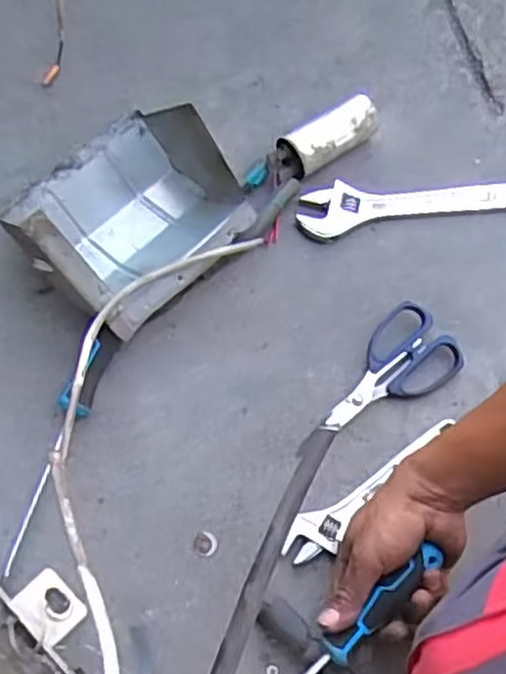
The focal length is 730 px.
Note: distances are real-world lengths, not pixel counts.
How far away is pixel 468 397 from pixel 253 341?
20.7 centimetres

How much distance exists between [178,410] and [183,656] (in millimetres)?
204

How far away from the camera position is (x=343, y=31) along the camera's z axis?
2.569 ft

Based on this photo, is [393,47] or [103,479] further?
[393,47]

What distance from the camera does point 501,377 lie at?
676mm

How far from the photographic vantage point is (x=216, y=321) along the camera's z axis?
688 mm

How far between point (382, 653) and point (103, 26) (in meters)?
0.65

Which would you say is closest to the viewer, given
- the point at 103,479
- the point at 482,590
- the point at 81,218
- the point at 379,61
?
the point at 482,590

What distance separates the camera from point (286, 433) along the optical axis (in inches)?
25.71

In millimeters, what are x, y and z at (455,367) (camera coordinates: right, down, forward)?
(191, 28, 676)

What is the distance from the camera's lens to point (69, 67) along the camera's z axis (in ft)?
2.44

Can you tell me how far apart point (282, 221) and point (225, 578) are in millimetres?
342

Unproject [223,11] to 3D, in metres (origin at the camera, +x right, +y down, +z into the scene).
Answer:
(-0.031, -0.349, 0.779)

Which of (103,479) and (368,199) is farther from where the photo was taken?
(368,199)

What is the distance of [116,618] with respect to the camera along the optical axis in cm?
58.4

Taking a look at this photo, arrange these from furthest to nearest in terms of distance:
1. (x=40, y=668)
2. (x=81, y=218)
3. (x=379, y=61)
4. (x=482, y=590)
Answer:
1. (x=379, y=61)
2. (x=81, y=218)
3. (x=40, y=668)
4. (x=482, y=590)

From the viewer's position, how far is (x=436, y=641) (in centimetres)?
41.4

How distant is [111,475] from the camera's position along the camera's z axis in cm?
63.1

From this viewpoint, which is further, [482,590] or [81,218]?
[81,218]

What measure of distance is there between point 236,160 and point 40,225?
0.27 metres

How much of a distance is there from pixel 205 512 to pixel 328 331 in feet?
0.66

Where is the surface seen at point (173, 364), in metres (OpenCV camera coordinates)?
(-0.072, 0.025, 0.671)

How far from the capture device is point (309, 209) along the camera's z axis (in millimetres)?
723
